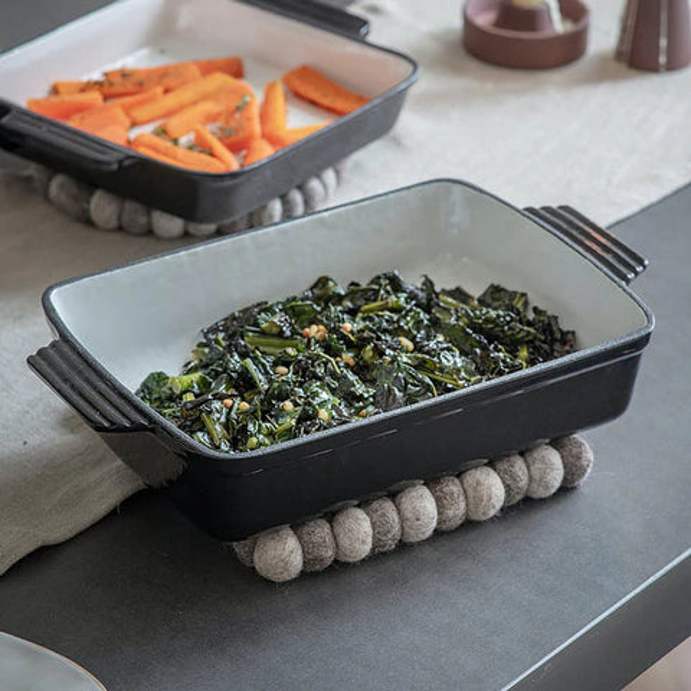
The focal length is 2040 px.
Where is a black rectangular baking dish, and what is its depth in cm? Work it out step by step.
Location: (349, 249)
Edges: (55, 387), (642, 305)
Span in the image = sqrt((642 - 55)^2 + (387 - 305)^2) = 593 px
Actual span: about 30.5 cm
Depth = focal length * actual span / span in the image = 2040 * 30.5 / 593 = 104.9 cm
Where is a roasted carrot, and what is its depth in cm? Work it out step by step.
Location: (134, 81)
Edges: (52, 89), (200, 72)
Span in the image = sqrt((200 - 52)^2 + (89 - 72)^2) = 149 px
Actual span: about 9.8 cm
Depth = focal length * actual span / span in the image = 2040 * 9.8 / 149 = 134.2 cm
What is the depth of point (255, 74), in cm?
138.9
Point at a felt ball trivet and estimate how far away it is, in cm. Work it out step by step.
Location: (416, 511)
Edges: (244, 563), (592, 454)
Span in the image = sqrt((592 - 244)^2 + (563 - 454)^2) = 365 px
Actual span: about 17.8 cm
Depth = focal length * actual span / span in the image = 2040 * 17.8 / 365 = 99.5 cm
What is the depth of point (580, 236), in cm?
110.0
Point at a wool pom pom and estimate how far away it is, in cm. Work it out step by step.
Location: (351, 534)
Edges: (350, 507), (353, 562)
Span in the image = sqrt((353 - 350)^2 + (562 - 507)^2) = 55 px
Actual span: about 2.6 cm
Depth = focal length * actual span / span in the image = 2040 * 2.6 / 55 = 96.4 cm
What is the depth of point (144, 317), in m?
1.075
